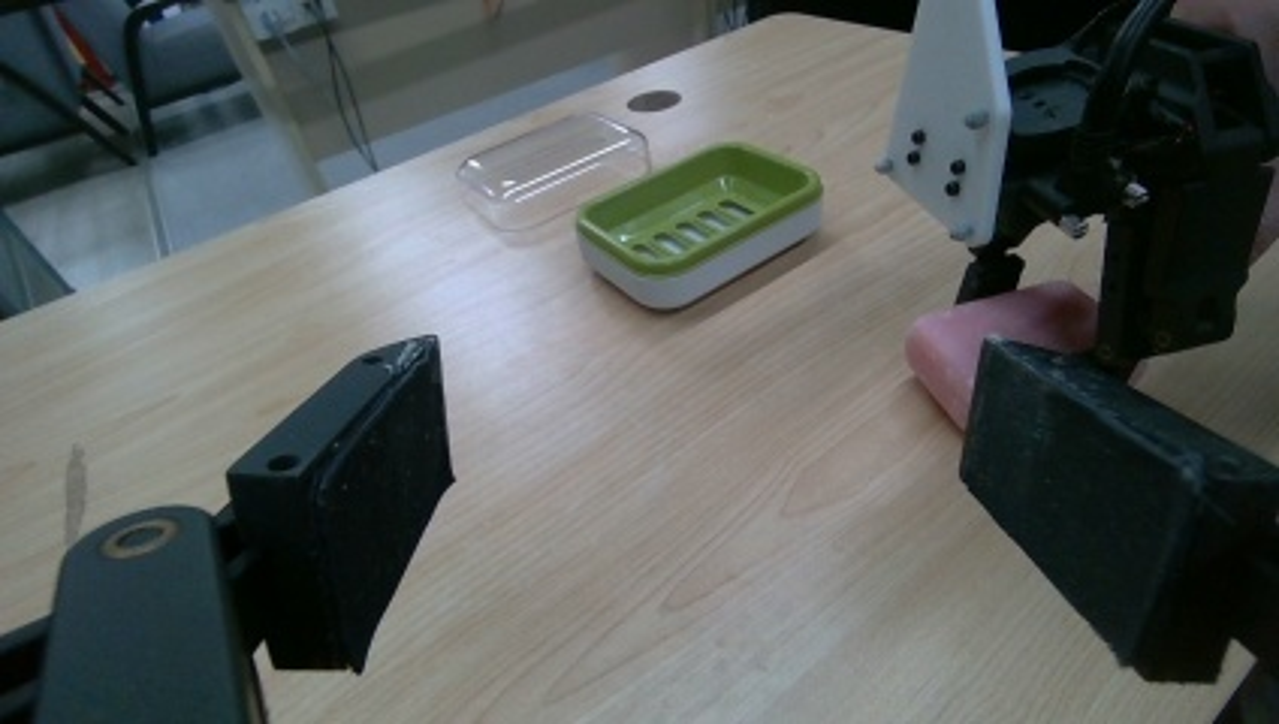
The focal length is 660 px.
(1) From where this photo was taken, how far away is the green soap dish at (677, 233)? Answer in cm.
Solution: 39.5 cm.
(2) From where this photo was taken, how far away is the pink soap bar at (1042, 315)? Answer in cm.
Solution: 27.0 cm.
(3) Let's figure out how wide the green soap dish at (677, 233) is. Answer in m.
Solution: 0.138 m.
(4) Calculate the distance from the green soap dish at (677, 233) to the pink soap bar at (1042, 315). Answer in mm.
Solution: 200 mm.
